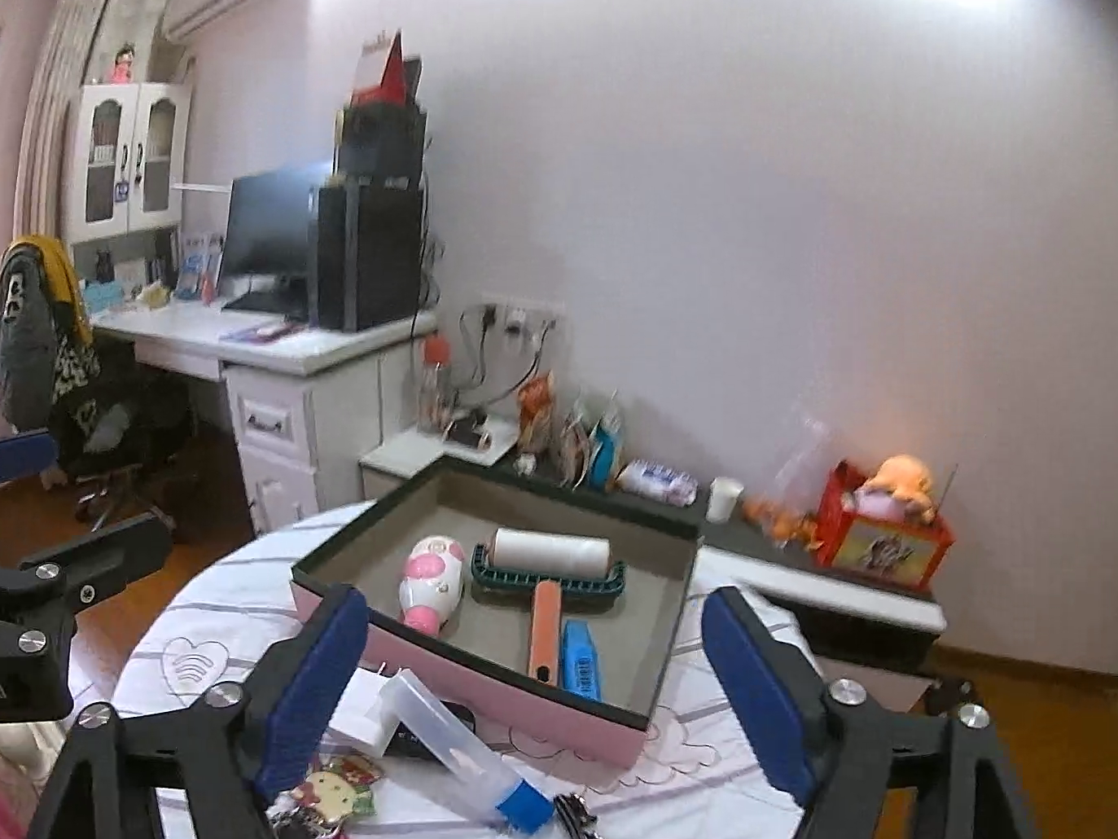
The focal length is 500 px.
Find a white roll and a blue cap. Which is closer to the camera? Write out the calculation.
White roll: pixel (524, 551), depth ≈ 42.0 cm
Blue cap: pixel (529, 809), depth ≈ 23.3 cm
Comparison: 23.3 < 42.0
Closer to the camera: blue cap
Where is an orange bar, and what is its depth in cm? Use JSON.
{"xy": [547, 603], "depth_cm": 38.3}
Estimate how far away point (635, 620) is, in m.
0.405
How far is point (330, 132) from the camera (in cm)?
125.8
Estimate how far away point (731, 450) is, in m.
1.190
